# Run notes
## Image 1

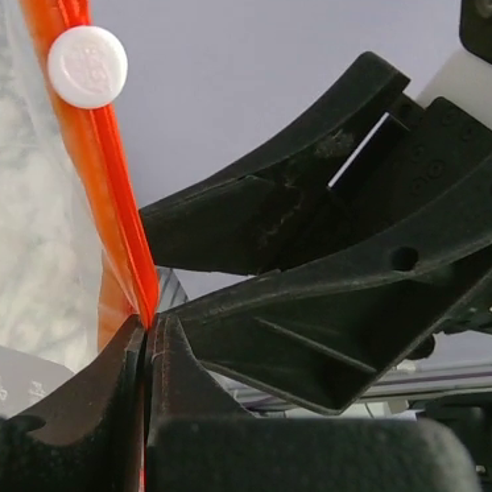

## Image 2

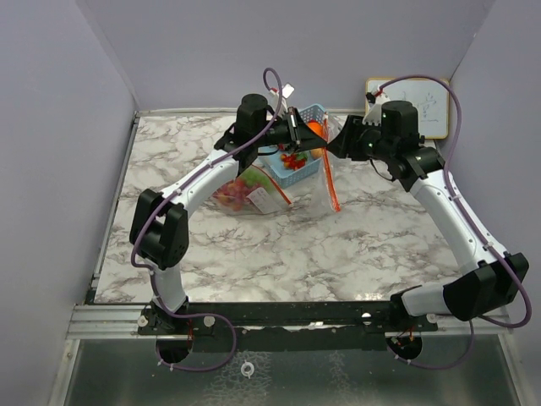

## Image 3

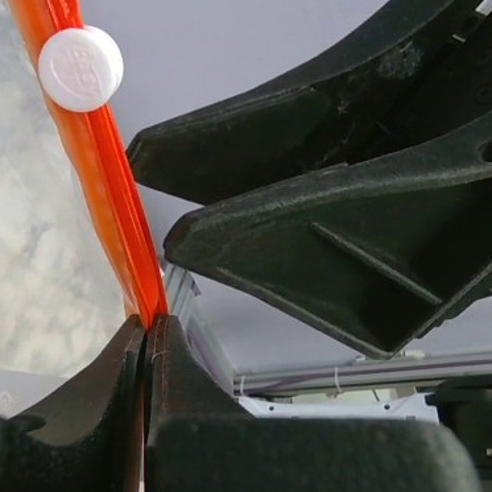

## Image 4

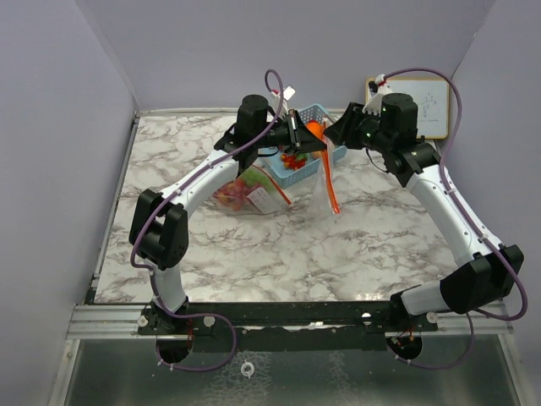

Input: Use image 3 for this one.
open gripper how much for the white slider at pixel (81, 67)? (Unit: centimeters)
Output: 1.6 cm
